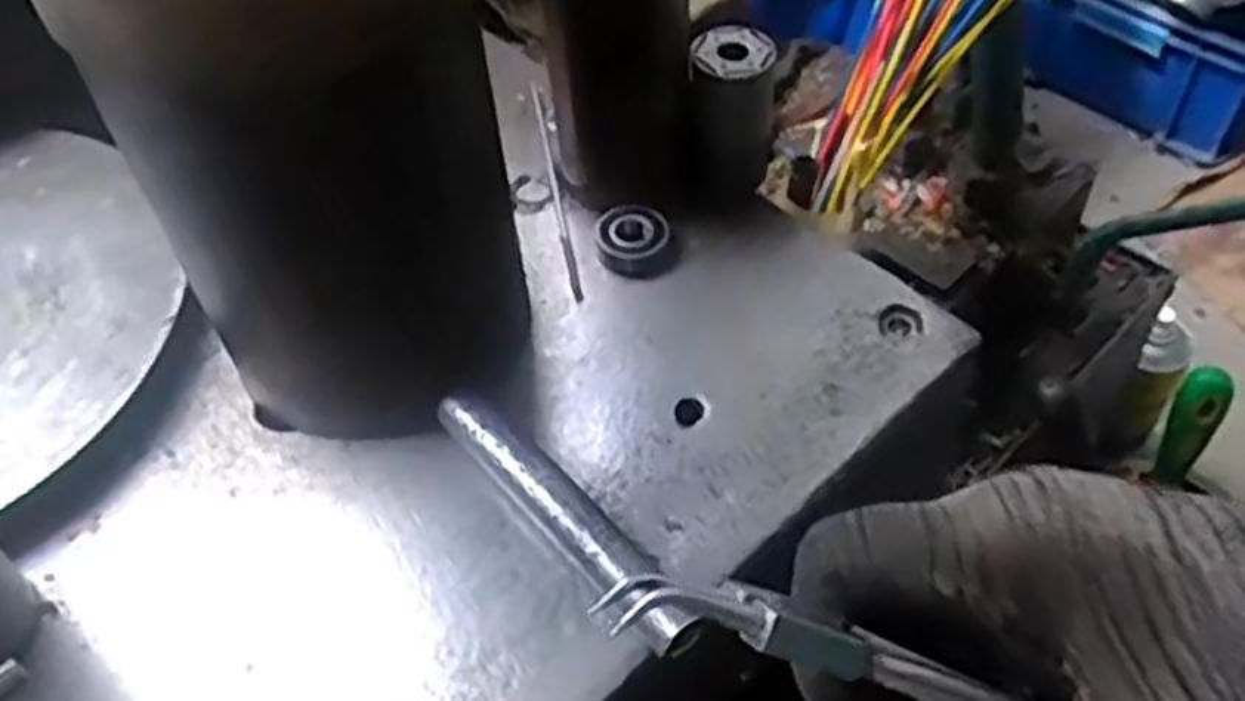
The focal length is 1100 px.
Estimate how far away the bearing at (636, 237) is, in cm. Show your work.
Endpoints: (594, 242), (678, 242)
Actual span ≈ 3.9 cm
Span in pixels = 678 - 594 = 84 px
Depth = focal length × actual span / span in pixels = 1100 × 3.9 / 84 = 51.1 cm
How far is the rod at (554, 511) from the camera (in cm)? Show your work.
Endpoints: (450, 396), (689, 646)
Actual span ≈ 13.0 cm
Span in pixels = √((689 - 450)² + (646 - 396)²) = 346 px
Depth = focal length × actual span / span in pixels = 1100 × 13.0 / 346 = 41.3 cm
